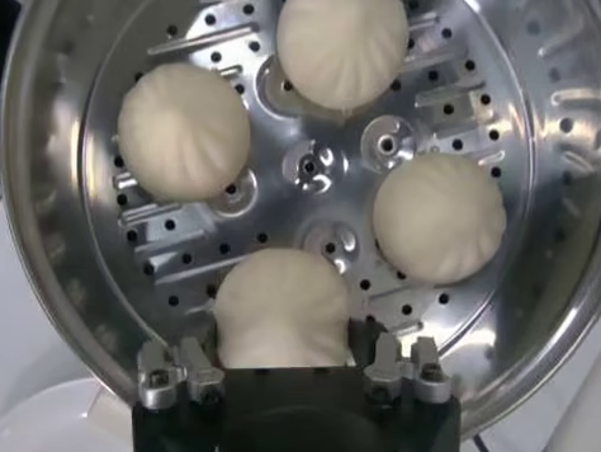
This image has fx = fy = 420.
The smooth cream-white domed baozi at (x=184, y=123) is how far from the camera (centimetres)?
21.4
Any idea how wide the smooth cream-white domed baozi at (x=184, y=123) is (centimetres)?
7.1
